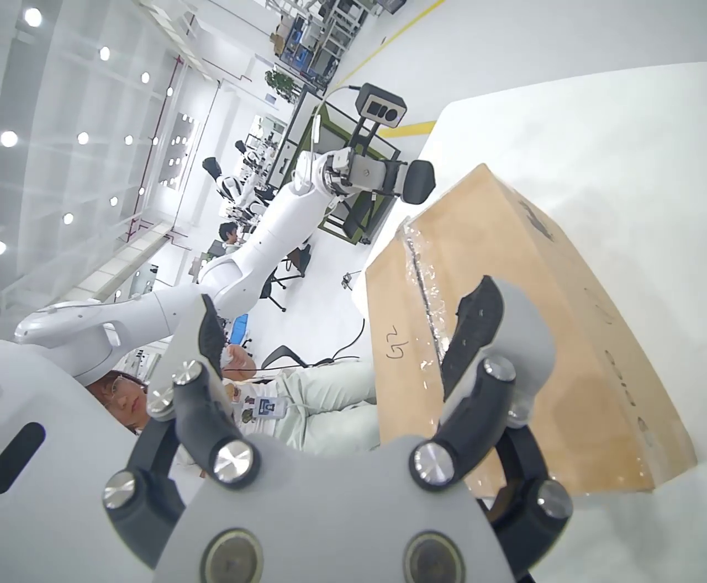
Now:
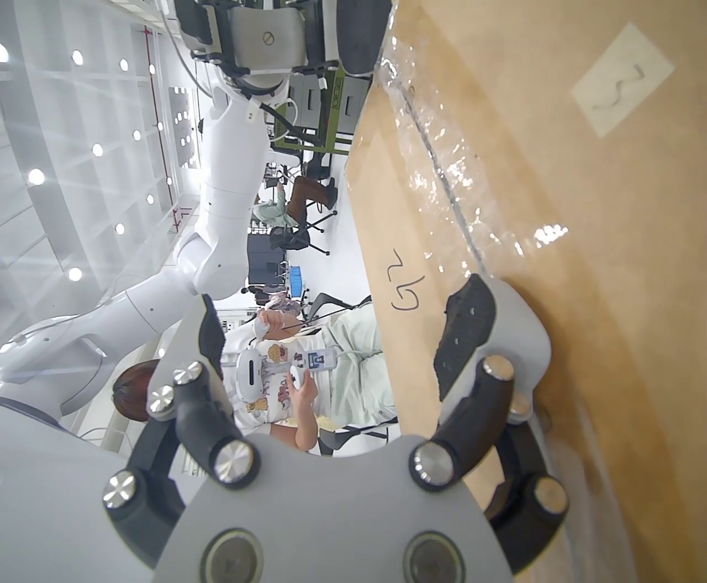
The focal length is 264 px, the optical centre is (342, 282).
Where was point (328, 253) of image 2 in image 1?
[284, 309]
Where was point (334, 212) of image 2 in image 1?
[302, 275]
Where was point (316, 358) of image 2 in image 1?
[267, 405]
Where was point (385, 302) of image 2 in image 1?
[382, 353]
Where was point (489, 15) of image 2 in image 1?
[458, 258]
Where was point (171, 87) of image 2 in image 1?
[181, 113]
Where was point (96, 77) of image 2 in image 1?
[114, 76]
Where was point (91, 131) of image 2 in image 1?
[85, 120]
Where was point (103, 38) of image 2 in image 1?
[136, 48]
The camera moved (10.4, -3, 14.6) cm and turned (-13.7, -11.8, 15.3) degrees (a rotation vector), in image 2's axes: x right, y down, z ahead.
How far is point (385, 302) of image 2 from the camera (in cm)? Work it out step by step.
Match in image 1: (382, 353)
Lens distortion: small
Corrected for the turn = (382, 353) rotated by (13.7, 11.8, -15.3) degrees = (447, 270)
Disparity in x = 447 − 385 = 62 px
Pixels from centre = 447 − 342 = 105 px
Depth = (focal length × move right − pixels from centre × move ahead) / disparity = (264 × 10.4 − 105 × 14.6) / 62 = (2745.6 − 1533) / 62 = 1212.6 / 62 = 19.6 cm
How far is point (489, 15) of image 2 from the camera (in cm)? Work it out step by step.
Match in image 1: (458, 258)
Lens distortion: too large to triangulate
Estimated depth ≈ 8.3 cm
